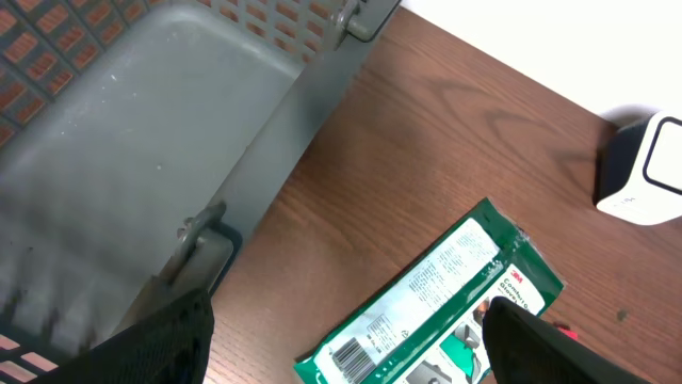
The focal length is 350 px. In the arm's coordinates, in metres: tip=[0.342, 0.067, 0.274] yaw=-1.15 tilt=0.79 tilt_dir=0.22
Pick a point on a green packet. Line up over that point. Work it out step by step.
Green packet: pixel (408, 340)
Going straight down, the gripper lands at: (288, 307)
Gap right in the picture ≈ 0.124 m
Gap up in the picture ≈ -0.031 m
Picture right, in the arm's axes = (cos(yaw), sin(yaw)) = (cos(-1.15), sin(-1.15)) = (0.408, -0.913)
Picture up, in the arm's axes = (-sin(yaw), cos(yaw)) = (0.913, 0.408)
Move = gap right × picture right + gap up × picture up = 0.124 × (0.408, -0.913) + (-0.031) × (0.913, 0.408) = (0.022, -0.126) m
New position = tip + move = (0.342, 0.067) + (0.022, -0.126) = (0.364, -0.059) m
Length of the move = √(0.022² + (-0.126)²) = 0.128 m
Lined up before the move (within 0.02 m)? 0.128 ≥ 0.02, so no
